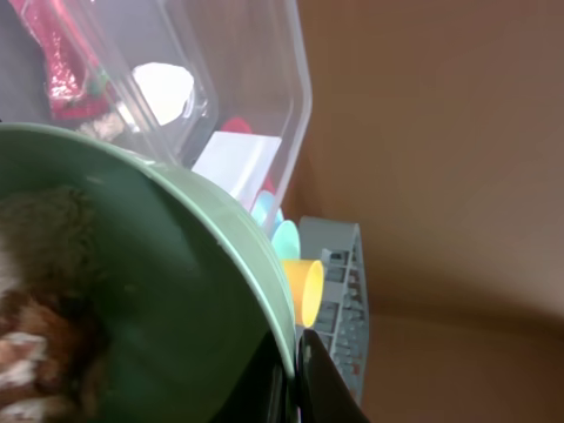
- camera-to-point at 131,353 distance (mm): 135
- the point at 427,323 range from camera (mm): 1101
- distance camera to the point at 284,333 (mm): 77
